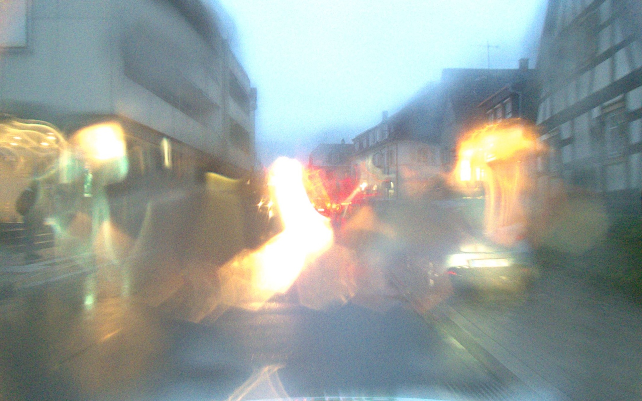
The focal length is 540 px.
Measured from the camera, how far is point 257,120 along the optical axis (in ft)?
169

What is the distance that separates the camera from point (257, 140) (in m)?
51.9

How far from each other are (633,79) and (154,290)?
35.0 feet

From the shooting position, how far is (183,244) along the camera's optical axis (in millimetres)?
18697

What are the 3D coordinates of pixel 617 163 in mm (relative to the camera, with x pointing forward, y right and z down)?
(12558, 6762, -737)

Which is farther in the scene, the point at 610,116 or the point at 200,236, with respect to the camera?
the point at 200,236

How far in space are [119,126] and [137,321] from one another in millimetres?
12383

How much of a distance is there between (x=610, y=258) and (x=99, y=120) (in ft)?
50.5

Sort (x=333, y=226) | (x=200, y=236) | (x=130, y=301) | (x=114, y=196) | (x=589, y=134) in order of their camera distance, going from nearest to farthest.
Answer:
(x=130, y=301), (x=589, y=134), (x=114, y=196), (x=200, y=236), (x=333, y=226)

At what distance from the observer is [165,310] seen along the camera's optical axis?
7275mm

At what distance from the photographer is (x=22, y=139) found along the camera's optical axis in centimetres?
1757

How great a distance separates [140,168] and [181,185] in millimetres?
6613

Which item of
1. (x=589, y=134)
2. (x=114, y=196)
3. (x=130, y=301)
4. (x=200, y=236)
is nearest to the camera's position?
(x=130, y=301)

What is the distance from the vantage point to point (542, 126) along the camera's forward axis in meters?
17.9

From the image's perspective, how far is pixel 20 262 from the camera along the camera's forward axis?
12.2 metres

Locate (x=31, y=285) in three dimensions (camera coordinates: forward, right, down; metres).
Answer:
(9.59, -5.23, 1.50)

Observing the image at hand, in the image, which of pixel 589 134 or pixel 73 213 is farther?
pixel 73 213

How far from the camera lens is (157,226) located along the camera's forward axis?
26.4 metres

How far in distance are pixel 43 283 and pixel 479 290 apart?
7828 millimetres

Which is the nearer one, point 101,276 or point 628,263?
point 628,263

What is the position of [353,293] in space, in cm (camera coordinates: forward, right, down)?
(881, 45, 150)

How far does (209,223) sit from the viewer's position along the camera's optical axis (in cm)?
2709

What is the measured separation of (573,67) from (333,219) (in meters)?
31.9
